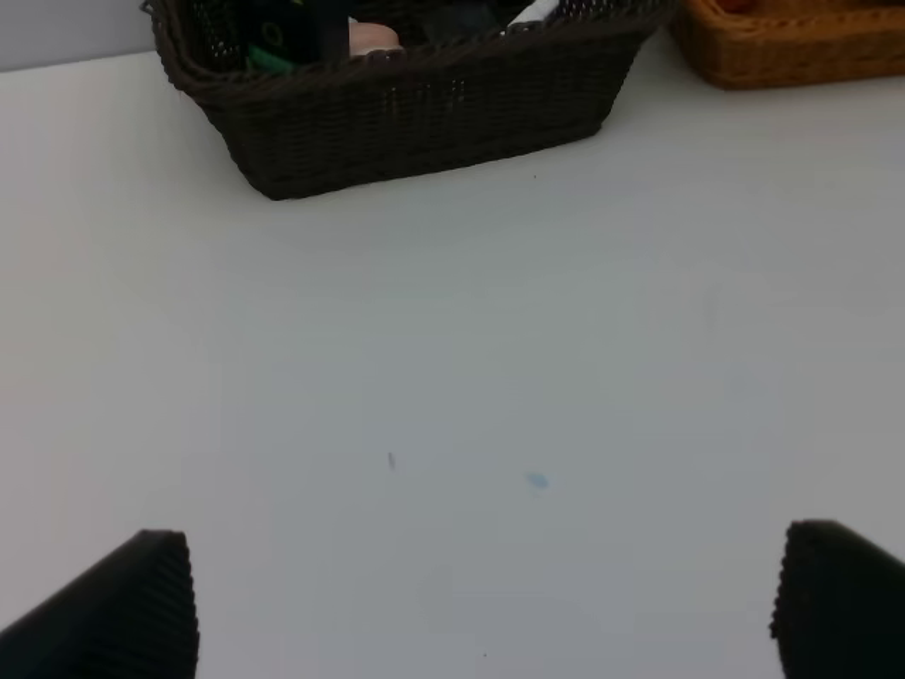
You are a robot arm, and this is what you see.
What's the approach-axis offset to the dark basket at column 412, row 120 from the fingertips (centimeters)?
37.6 centimetres
Relative to where the hand is now, is the dark basket at column 412, row 120 left or right?
Left
